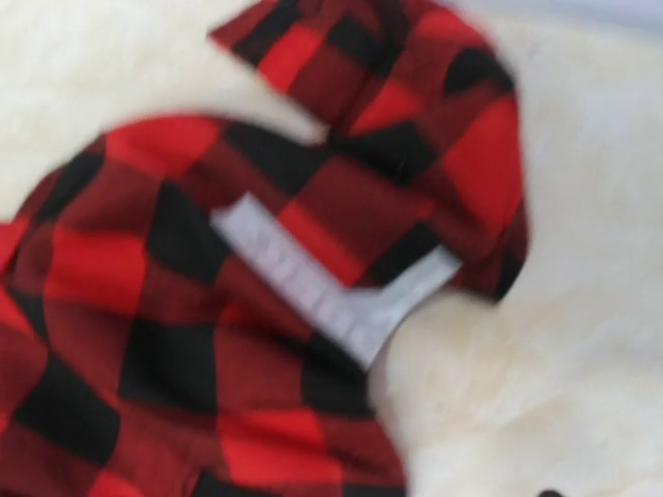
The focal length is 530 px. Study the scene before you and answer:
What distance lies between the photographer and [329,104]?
0.227m

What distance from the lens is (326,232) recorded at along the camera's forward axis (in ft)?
0.642

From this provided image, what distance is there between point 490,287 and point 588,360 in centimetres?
4.9

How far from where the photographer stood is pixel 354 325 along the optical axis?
0.606 ft

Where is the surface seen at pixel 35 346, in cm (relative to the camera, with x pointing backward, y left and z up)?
(-19.9, 12.0, -4.0)

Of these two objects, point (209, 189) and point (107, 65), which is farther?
point (107, 65)

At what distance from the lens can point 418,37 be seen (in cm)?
21.0

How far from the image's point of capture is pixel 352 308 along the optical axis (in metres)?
0.187

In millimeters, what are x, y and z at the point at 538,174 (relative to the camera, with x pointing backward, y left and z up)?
(-218, -92, 32)

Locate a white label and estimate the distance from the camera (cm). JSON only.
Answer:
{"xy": [321, 281], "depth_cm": 18.9}

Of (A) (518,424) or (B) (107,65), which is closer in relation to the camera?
(A) (518,424)

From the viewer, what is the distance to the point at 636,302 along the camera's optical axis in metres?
0.196

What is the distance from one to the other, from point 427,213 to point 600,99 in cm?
11.7

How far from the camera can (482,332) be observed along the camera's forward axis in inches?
7.81

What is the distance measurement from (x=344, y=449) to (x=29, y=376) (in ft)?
0.418

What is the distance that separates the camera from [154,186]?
0.184 metres
